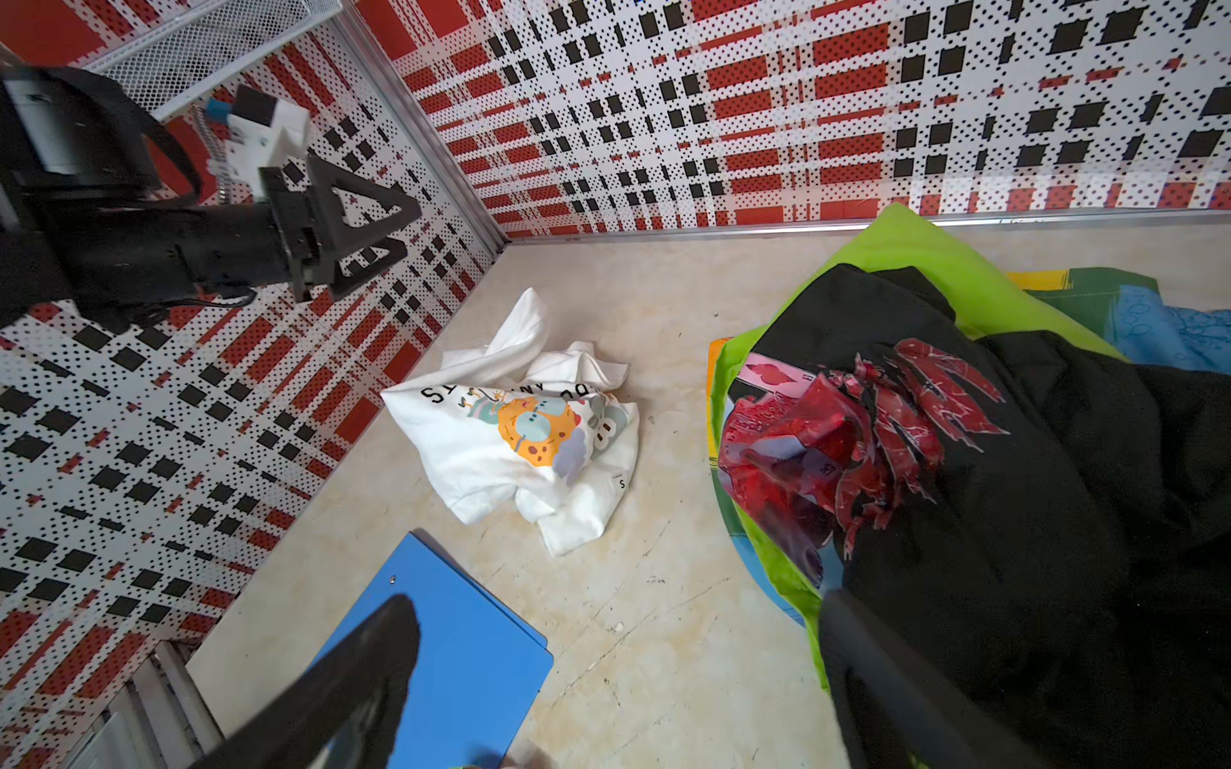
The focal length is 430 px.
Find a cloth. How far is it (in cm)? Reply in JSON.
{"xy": [536, 441], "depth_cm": 36.4}
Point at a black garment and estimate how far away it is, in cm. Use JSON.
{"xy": [1053, 580], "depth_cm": 16.4}
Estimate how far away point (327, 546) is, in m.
0.537
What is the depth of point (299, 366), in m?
0.636
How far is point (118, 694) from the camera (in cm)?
51.8
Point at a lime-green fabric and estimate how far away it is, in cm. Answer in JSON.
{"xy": [899, 241], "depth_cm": 31.7}
